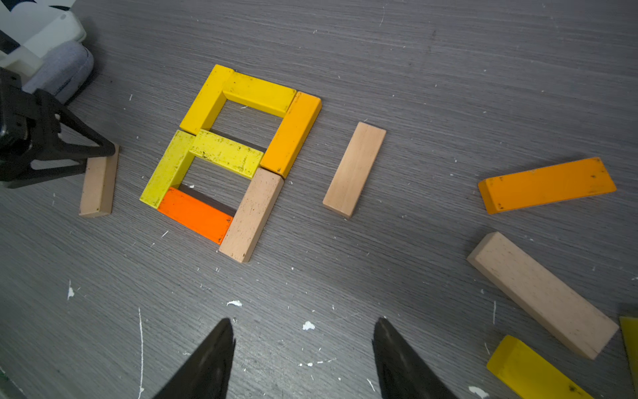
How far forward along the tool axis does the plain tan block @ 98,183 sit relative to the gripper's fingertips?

roughly 19.3 cm

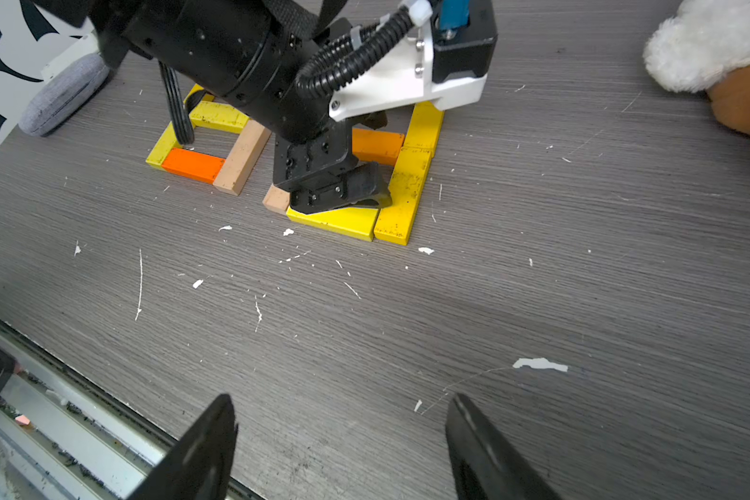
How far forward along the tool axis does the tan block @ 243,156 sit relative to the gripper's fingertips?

roughly 28.7 cm

